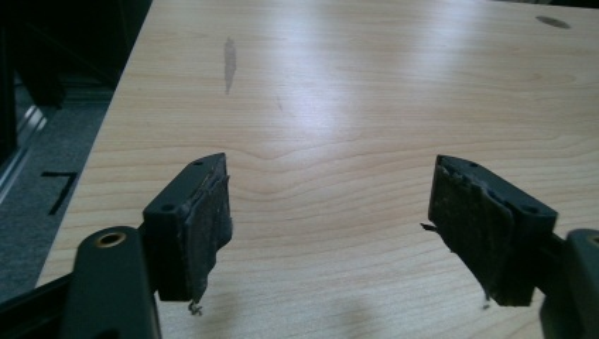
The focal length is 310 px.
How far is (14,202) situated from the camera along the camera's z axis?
0.92 m

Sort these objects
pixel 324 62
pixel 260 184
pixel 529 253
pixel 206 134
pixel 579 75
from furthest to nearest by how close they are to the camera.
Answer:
pixel 579 75, pixel 324 62, pixel 206 134, pixel 260 184, pixel 529 253

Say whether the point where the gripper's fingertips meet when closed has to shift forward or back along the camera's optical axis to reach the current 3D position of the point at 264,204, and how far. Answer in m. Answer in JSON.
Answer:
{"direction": "forward", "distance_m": 0.038}

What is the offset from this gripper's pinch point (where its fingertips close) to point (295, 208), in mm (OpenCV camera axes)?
(-11, 12, 39)

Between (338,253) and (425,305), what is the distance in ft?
0.14

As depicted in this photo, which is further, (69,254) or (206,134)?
(206,134)

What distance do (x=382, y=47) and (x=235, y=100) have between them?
0.17 metres

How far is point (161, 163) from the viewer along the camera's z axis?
16.1cm

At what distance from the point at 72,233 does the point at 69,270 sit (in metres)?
0.02

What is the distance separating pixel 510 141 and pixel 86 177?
10.42 inches

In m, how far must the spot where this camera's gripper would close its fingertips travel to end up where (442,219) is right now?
0.04

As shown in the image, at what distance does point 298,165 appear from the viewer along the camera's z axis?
0.567ft

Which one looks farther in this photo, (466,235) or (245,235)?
(245,235)

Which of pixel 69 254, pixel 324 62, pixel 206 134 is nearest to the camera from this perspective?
pixel 69 254

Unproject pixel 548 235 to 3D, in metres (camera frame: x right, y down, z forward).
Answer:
(0.054, 0.014, 0.066)

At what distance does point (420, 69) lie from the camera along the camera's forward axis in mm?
280

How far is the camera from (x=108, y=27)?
100.4cm

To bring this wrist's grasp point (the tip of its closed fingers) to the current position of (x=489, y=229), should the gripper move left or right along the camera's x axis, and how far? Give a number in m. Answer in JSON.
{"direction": "right", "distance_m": 0.037}

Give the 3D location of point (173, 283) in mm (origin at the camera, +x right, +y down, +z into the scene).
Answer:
(-29, 26, 69)

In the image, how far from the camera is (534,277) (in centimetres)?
6.9

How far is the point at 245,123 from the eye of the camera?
0.19m

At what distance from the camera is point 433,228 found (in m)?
0.15

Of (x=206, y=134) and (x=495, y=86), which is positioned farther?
(x=495, y=86)

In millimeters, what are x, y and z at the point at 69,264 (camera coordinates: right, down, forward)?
(-89, 37, 118)

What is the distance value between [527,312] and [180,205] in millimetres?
142

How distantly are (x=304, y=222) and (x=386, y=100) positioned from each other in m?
0.13

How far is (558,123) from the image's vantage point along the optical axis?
24.4 centimetres
